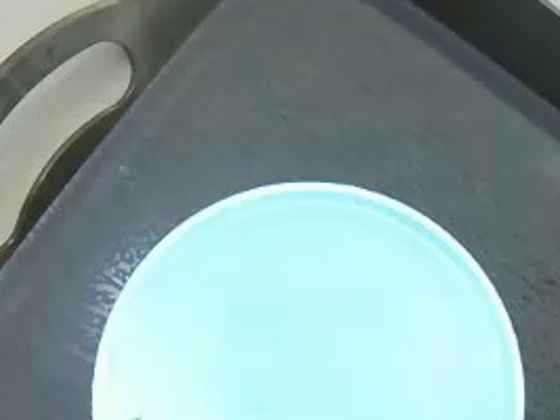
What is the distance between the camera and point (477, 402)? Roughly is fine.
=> 19 centimetres
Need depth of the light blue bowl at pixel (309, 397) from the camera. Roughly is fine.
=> 19 centimetres
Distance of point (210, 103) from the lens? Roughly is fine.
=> 26 centimetres
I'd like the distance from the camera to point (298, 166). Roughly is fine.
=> 26 centimetres
